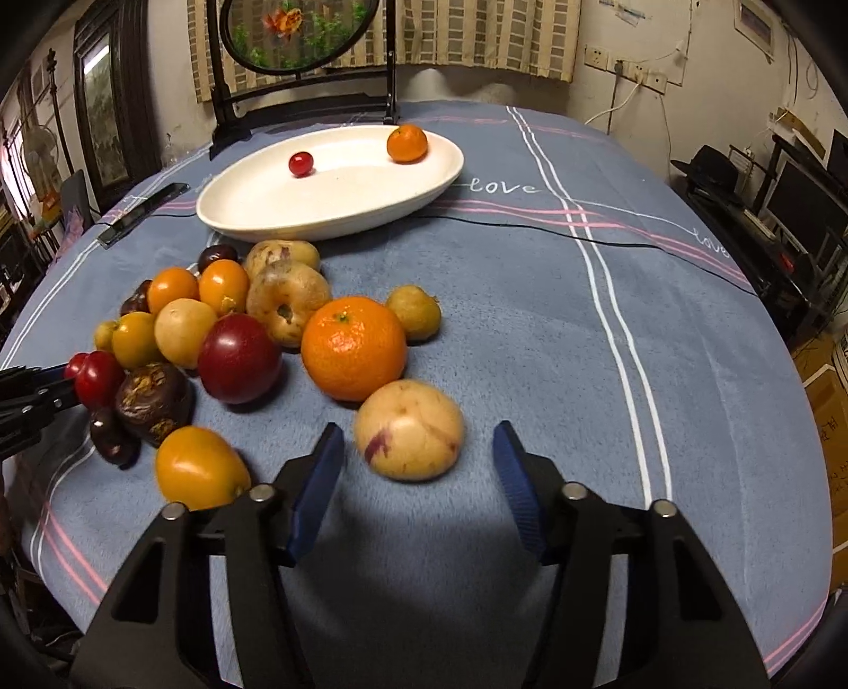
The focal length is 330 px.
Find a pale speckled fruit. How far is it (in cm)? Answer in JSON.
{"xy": [407, 429], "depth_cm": 10.6}
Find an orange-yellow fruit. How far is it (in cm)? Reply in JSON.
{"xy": [354, 341], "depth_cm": 12.3}
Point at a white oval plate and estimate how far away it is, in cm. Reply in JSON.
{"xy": [354, 190], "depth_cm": 27.3}
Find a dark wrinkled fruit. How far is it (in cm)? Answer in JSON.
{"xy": [154, 403], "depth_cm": 11.4}
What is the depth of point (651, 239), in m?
0.223
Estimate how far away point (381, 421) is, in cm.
10.9
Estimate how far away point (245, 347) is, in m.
0.123
